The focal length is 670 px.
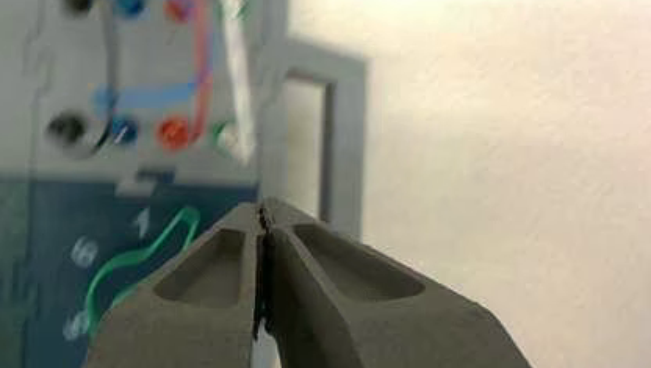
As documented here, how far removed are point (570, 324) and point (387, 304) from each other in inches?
14.50

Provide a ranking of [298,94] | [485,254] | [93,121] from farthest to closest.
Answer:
[485,254], [298,94], [93,121]

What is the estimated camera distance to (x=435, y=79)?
401 mm

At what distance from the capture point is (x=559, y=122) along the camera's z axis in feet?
1.372

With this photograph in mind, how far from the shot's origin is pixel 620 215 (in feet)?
1.411

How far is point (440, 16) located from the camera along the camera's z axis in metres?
0.399

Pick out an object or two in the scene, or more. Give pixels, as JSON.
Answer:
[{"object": "green knob", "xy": [140, 265]}]

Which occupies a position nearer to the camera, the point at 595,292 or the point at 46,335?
the point at 46,335

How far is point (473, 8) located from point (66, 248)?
268 millimetres

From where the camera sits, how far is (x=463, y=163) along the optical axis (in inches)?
16.08

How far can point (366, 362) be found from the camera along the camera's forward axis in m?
0.078

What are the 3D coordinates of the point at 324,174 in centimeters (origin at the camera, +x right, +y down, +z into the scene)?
(-0.1, -0.5, 31.2)

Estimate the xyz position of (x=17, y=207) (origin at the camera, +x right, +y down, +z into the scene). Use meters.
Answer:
(-0.135, 0.011, 0.279)

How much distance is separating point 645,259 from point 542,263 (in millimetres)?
63

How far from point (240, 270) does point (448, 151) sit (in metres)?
0.316

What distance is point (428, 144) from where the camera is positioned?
0.403 metres

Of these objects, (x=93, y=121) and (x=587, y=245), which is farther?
(x=587, y=245)

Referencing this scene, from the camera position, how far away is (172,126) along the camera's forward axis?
29.0 centimetres
